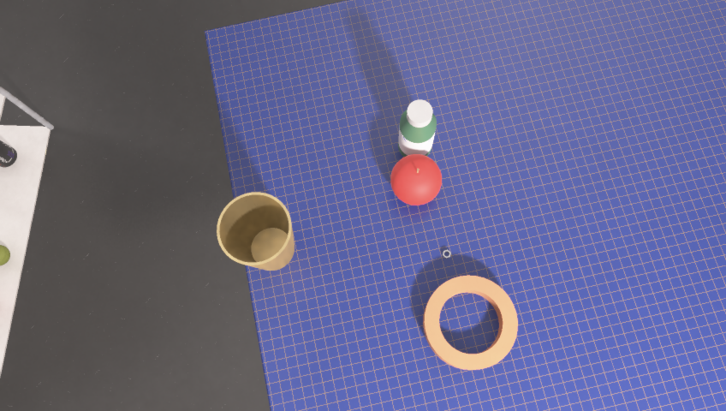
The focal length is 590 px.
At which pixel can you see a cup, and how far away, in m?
(257, 231), 0.763 m

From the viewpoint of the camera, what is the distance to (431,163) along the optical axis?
2.414 ft

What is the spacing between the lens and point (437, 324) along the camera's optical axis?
711mm

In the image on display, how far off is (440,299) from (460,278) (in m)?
0.035

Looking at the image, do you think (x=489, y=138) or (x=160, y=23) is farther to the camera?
(x=160, y=23)

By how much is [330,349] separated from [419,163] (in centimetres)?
25.5

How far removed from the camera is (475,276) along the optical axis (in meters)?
0.725

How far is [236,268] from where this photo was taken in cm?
168.5

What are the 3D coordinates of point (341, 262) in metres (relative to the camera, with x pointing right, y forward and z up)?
(-0.028, 0.759, -0.073)

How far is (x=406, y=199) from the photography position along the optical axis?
0.740 meters

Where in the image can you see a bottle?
(417, 129)

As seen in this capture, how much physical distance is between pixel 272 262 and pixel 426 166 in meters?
0.221

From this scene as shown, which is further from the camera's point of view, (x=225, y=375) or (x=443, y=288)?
(x=225, y=375)

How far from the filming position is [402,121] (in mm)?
720

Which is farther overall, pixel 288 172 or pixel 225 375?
pixel 225 375

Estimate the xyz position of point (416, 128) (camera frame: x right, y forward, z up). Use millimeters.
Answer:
(64, 707, 92)

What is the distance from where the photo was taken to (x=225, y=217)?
0.671 metres

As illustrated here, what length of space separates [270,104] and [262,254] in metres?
0.212

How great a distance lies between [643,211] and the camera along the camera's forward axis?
765 millimetres
